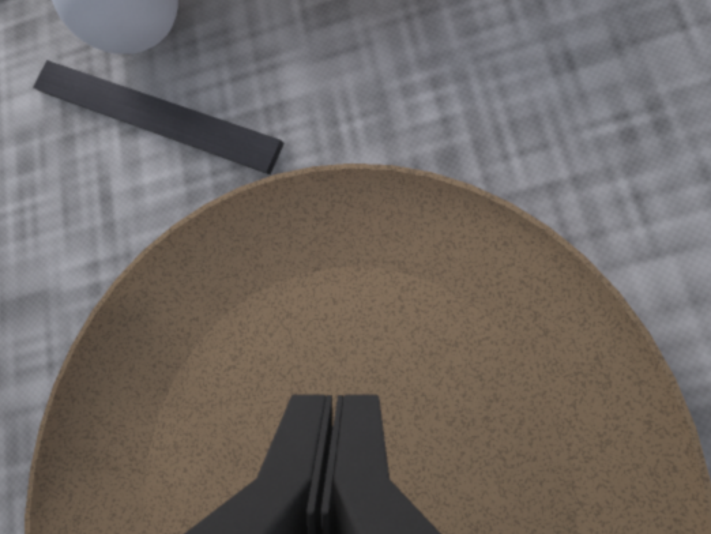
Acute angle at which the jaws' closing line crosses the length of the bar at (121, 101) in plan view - 22 deg
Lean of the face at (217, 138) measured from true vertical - 90 deg
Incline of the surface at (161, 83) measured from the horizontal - 0 deg
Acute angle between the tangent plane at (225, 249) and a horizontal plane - 23 deg
